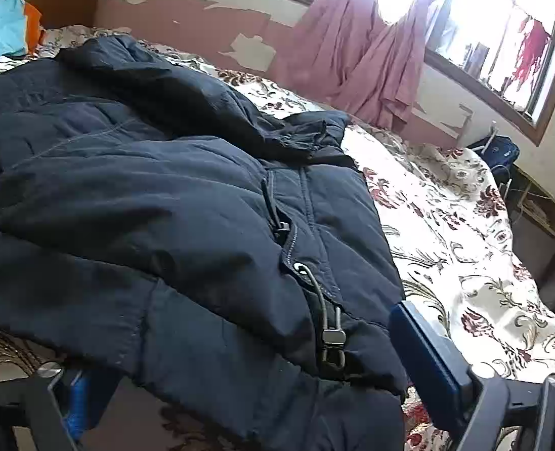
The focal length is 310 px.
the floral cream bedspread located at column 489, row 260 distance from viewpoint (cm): 48
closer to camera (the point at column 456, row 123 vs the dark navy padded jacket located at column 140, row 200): dark navy padded jacket located at column 140, row 200
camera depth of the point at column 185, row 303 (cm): 12
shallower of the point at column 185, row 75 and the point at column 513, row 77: point at column 185, row 75
